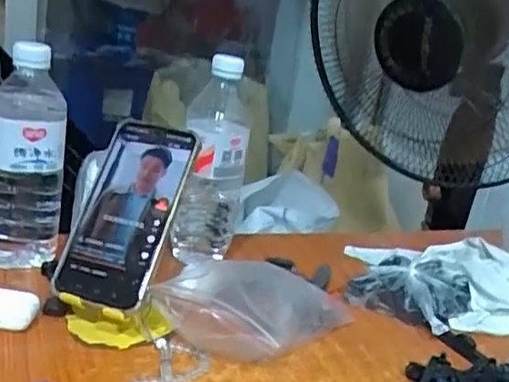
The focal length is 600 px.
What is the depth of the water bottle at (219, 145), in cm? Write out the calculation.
Edge pixels: (226, 53), (198, 260)
Physical size ≈ 22.6 cm
Size in the image = √((226 - 198)² + (260 - 53)²) = 209 px
Distance = focal length · physical size / size in the image = 600 · 22.6 / 209 = 64.9 cm
